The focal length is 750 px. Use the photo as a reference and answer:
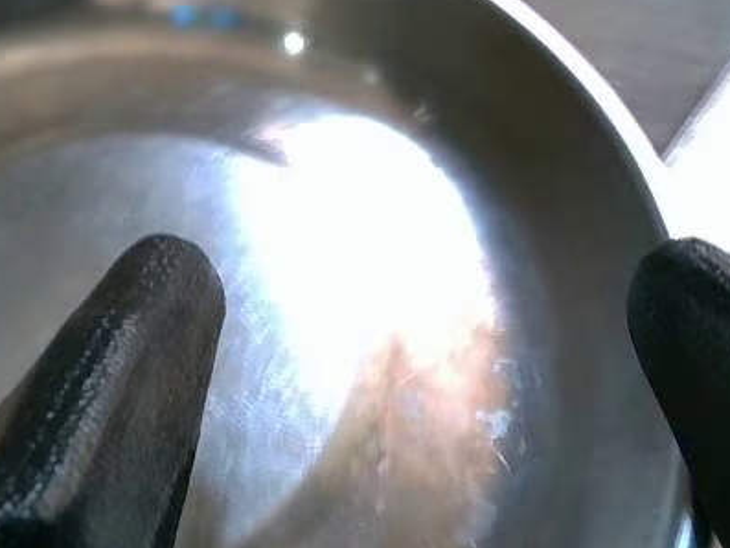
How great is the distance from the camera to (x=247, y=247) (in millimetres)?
151

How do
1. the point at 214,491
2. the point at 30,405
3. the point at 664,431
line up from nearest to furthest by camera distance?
the point at 30,405 → the point at 664,431 → the point at 214,491

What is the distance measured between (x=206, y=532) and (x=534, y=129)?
0.311ft

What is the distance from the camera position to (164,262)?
0.299 feet

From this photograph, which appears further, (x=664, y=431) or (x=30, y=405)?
(x=664, y=431)

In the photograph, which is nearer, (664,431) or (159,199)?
(664,431)

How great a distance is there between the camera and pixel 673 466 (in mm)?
97

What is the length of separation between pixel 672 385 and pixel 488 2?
0.092 m

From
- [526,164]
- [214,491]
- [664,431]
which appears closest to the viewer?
[664,431]

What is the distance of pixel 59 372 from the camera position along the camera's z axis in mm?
69

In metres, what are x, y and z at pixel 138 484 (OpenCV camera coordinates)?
(-0.021, 0.019, 0.071)

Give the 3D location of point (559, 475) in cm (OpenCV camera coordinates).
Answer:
(3.0, 3.1, 11.9)

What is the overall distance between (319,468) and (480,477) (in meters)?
0.027

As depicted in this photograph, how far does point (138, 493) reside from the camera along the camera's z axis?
2.79 inches

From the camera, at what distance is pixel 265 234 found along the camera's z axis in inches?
6.03

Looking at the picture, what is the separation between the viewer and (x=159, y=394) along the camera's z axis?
0.077 m

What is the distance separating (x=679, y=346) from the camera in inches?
3.54

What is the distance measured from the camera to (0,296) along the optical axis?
14.3cm

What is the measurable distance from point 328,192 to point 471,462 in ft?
0.205

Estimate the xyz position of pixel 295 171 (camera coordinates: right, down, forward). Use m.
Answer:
(-0.015, -0.022, 0.161)

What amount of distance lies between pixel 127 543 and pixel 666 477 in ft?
0.216

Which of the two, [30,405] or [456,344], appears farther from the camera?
[456,344]
